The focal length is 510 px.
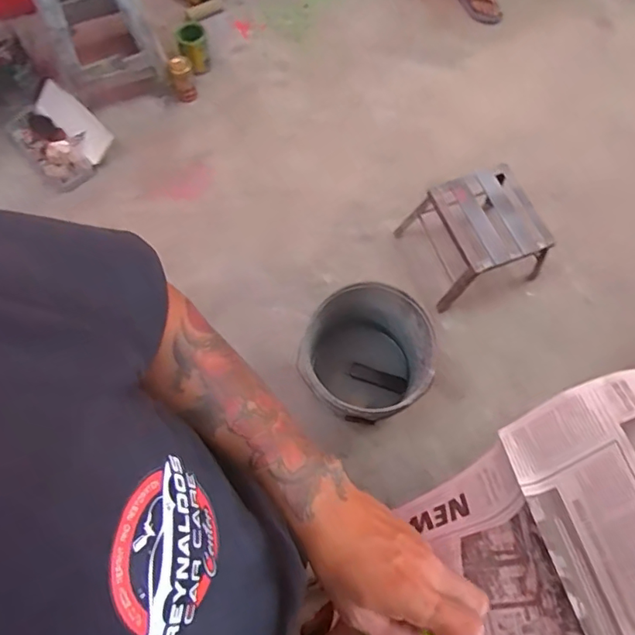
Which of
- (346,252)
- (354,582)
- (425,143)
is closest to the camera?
(354,582)

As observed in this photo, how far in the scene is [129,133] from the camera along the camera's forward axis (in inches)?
63.36

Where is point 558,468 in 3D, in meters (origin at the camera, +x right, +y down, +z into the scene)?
(0.252, 0.157, 0.535)

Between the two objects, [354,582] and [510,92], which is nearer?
[354,582]

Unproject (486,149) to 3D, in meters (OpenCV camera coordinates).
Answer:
(0.570, -0.565, 1.727)

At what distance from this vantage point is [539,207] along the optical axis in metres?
1.661

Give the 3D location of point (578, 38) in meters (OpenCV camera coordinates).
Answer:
(0.941, -1.008, 1.851)

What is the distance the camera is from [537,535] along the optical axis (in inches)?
20.84

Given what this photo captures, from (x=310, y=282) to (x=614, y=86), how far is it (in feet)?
4.335

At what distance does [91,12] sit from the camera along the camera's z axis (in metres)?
1.563

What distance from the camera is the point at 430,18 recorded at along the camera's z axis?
6.081ft

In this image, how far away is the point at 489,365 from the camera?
4.697 ft

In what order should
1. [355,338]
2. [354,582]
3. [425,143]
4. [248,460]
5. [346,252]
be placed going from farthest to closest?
[425,143], [346,252], [355,338], [248,460], [354,582]

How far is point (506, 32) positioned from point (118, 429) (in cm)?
207.8

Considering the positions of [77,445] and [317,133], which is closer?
[77,445]

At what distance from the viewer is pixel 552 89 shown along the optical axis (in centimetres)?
179.0

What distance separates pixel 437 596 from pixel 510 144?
1.704 meters

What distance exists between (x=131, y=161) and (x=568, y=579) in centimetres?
155.5

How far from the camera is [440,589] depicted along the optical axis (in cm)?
32.8

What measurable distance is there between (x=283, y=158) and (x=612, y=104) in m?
1.195

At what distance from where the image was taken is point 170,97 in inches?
64.34

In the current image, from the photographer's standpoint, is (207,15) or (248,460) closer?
(248,460)

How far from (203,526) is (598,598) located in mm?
400
